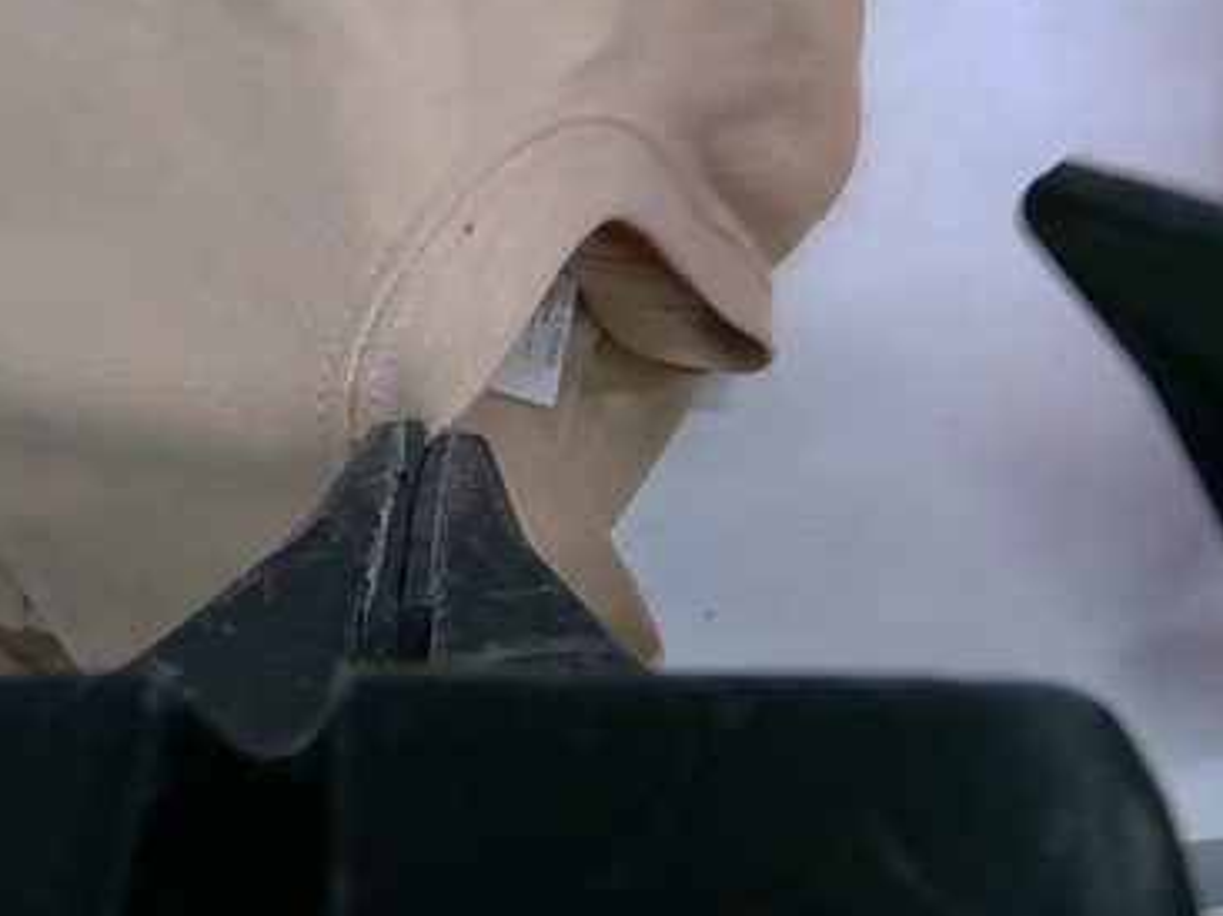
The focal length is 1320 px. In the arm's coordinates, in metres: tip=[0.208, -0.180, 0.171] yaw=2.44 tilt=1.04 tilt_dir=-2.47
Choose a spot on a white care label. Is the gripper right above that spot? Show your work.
White care label: at (539, 366)
Where the gripper would land: (239, 466)
Offset right in the image ≈ 0.064 m
Offset up in the image ≈ 0.023 m
Image right, in the arm's axes = (cos(yaw), sin(yaw)) = (cos(2.44), sin(2.44)) = (-0.764, 0.645)
Image up, in the arm's axes = (-sin(yaw), cos(yaw)) = (-0.645, -0.764)
Move = offset right × image right + offset up × image up = 0.064 × (-0.764, 0.645) + 0.023 × (-0.645, -0.764) = (-0.064, 0.024) m
Target = tip + move = (0.208, -0.180) + (-0.064, 0.024) = (0.144, -0.156) m
Distance to move = √((-0.064)² + 0.024²) = 0.068 m
Lined up (within 0.02 m)? 0.068 ≥ 0.02, so no
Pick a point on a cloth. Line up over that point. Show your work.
Cloth: at (138, 125)
Where the gripper would land: (239, 466)
Offset right in the image ≈ -0.029 m
Offset up in the image ≈ 0.056 m
Image right, in the arm's axes = (cos(yaw), sin(yaw)) = (cos(2.44), sin(2.44)) = (-0.764, 0.645)
Image up, in the arm's axes = (-sin(yaw), cos(yaw)) = (-0.645, -0.764)
Move = offset right × image right + offset up × image up = -0.029 × (-0.764, 0.645) + 0.056 × (-0.645, -0.764) = (-0.014, -0.061) m
Target = tip + move = (0.208, -0.180) + (-0.014, -0.061) = (0.194, -0.241) m
Distance to move = √((-0.014)² + (-0.061)²) = 0.063 m
Lined up before the move (within 0.02 m)? 0.063 ≥ 0.02, so no
